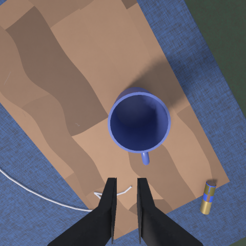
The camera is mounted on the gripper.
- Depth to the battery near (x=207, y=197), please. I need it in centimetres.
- Approximately 31.3 cm.
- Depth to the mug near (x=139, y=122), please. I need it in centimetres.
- Approximately 29.1 cm.
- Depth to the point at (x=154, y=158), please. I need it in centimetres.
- Approximately 31.3 cm.
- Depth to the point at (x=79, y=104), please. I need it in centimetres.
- Approximately 29.0 cm.
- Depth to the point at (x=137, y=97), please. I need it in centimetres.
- Approximately 28.0 cm.
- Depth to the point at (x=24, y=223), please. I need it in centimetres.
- Approximately 36.1 cm.
